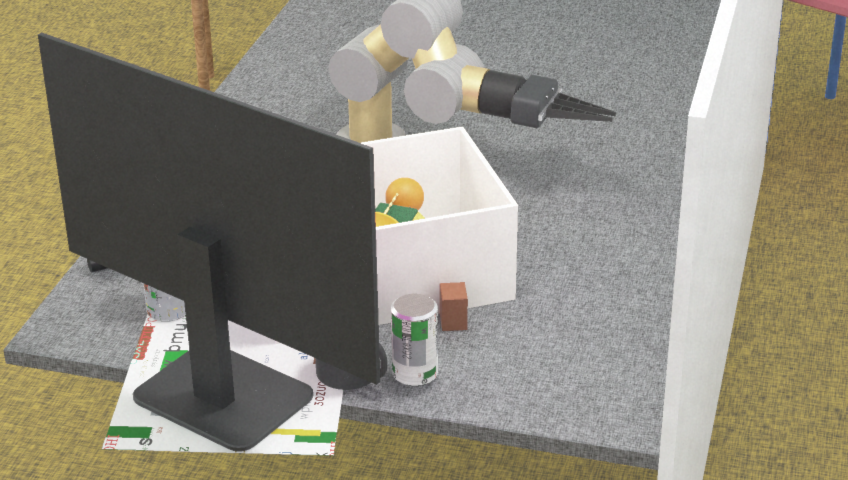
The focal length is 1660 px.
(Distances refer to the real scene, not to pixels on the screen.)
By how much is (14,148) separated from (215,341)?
7.147 ft

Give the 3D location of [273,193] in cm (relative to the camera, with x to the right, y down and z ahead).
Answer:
(-19.0, -5.9, 210.0)

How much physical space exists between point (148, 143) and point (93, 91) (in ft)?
0.350

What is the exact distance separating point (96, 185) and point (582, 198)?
0.890 metres

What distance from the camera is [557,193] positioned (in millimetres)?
2843

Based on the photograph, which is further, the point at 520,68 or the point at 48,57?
the point at 520,68

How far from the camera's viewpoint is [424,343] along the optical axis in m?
2.346

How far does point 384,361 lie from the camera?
2338 millimetres

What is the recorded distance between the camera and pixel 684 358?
217.0cm

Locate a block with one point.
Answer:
[453, 306]

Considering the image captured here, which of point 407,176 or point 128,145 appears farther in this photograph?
point 407,176

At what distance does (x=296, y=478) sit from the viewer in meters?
3.164

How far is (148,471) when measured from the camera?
3.185 m

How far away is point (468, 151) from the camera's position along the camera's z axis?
104.66 inches

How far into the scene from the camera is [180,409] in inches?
91.72

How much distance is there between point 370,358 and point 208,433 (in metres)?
0.297

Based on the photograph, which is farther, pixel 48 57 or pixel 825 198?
pixel 825 198

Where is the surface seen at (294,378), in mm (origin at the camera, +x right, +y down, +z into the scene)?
(-186, 199, 2388)
